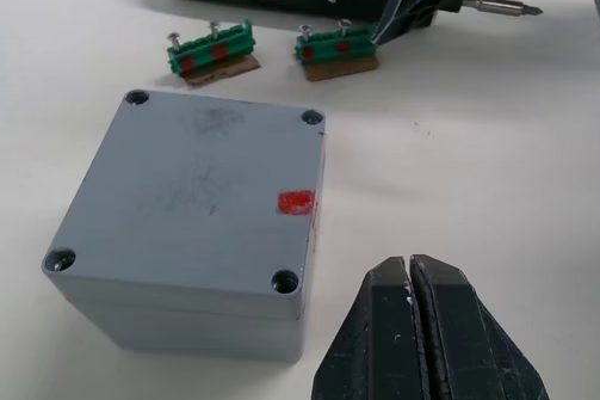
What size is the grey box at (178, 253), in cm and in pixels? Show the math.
Physical size ≈ 9.0 cm
Opposite edges: (167, 351), (196, 95)
Size in pixels = √((196 − 167)² + (351 − 95)²) = 258 px
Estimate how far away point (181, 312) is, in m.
0.139
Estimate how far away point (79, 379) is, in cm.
16.3
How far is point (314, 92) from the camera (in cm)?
26.2
